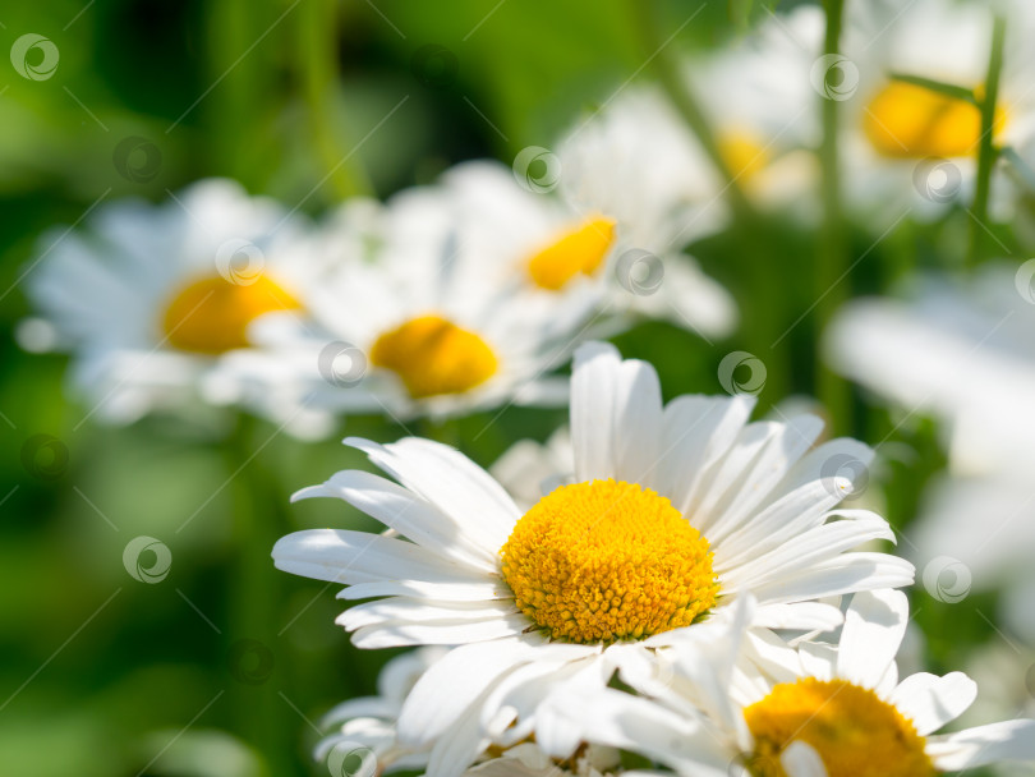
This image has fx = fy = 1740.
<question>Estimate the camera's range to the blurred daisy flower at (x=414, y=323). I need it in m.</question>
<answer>roughly 0.240m</answer>
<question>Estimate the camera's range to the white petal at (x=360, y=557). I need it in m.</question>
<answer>roughly 0.161m</answer>
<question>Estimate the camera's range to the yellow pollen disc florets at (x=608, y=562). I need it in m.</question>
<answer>roughly 0.162m</answer>
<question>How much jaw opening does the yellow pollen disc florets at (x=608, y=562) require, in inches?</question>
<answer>roughly 0.8in</answer>
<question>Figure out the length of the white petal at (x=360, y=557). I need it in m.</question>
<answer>roughly 0.020m</answer>
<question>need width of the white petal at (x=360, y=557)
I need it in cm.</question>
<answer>roughly 0.5cm</answer>
